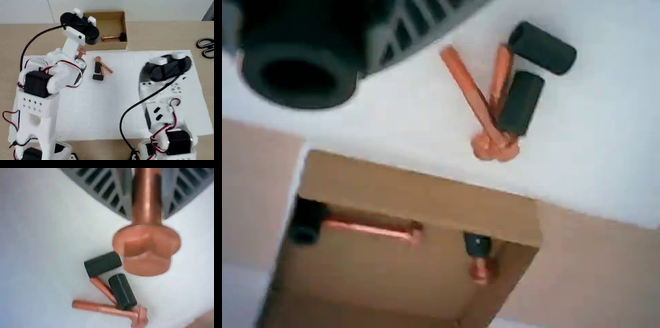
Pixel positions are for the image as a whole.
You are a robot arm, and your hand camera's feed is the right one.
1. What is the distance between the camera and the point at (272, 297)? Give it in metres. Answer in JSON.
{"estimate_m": 0.325}
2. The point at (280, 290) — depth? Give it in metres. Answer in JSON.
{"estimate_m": 0.330}
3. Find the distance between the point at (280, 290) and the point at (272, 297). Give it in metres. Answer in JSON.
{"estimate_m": 0.009}
